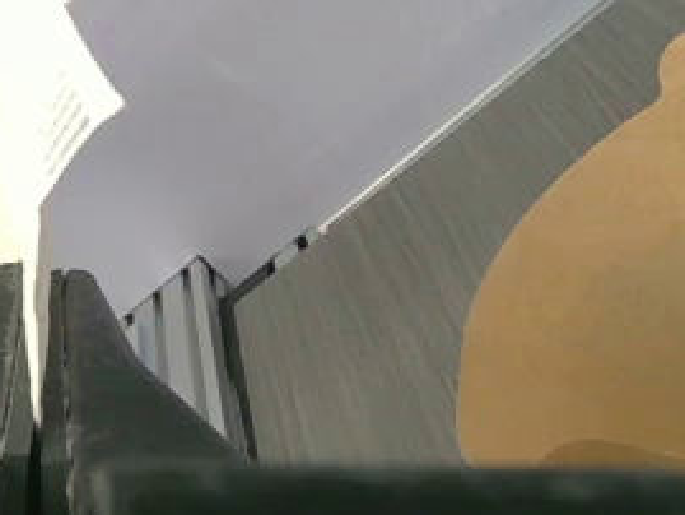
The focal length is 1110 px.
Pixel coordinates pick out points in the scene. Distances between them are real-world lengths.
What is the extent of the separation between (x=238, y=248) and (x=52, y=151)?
727mm

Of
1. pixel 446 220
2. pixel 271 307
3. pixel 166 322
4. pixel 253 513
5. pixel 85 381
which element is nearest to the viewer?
pixel 253 513

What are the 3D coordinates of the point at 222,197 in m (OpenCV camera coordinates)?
(-0.091, -0.045, 0.837)

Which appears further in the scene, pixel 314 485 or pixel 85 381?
pixel 85 381

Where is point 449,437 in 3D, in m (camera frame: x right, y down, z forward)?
(0.045, 0.083, 0.552)

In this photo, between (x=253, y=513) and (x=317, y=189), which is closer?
(x=253, y=513)

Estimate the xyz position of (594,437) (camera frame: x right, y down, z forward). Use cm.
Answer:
(4.3, 3.1, 21.8)

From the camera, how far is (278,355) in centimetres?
69.8

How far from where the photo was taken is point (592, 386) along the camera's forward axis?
0.228 m

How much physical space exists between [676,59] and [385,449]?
0.378 m

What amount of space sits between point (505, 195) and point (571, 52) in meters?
0.113

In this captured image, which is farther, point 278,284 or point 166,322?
point 166,322

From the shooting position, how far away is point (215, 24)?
30.18 inches

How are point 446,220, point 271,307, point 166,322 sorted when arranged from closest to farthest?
point 446,220 → point 271,307 → point 166,322

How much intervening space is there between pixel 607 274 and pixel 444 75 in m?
0.594

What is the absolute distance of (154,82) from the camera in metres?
0.780

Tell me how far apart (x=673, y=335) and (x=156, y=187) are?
620 millimetres

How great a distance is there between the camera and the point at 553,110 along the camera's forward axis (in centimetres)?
67.8

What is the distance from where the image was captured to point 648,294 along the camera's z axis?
0.787ft

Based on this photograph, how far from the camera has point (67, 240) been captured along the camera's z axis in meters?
0.832

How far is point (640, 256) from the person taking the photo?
0.785ft

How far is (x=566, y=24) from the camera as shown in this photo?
74.4 cm

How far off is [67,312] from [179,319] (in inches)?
27.24
